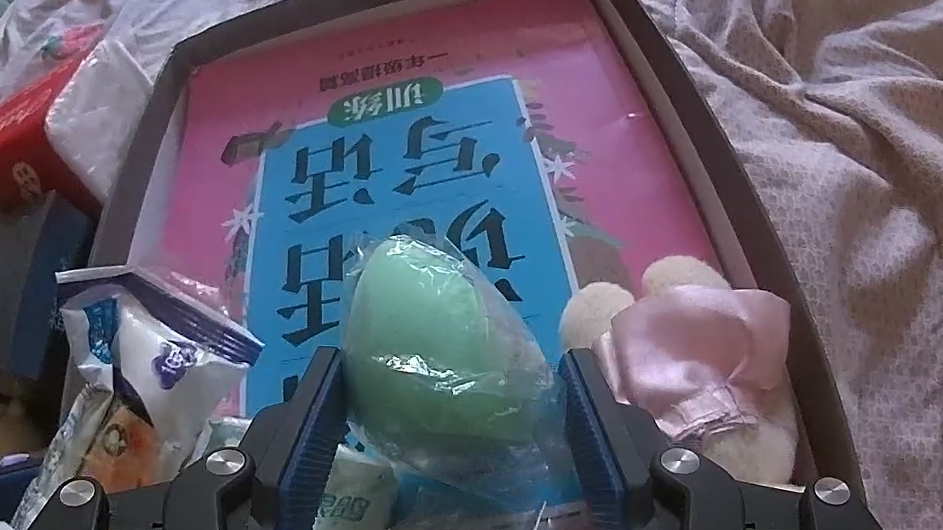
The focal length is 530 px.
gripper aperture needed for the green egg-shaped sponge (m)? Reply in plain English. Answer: Something like 0.042 m.
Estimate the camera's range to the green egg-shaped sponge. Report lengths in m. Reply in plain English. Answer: The camera is 0.101 m from the green egg-shaped sponge.
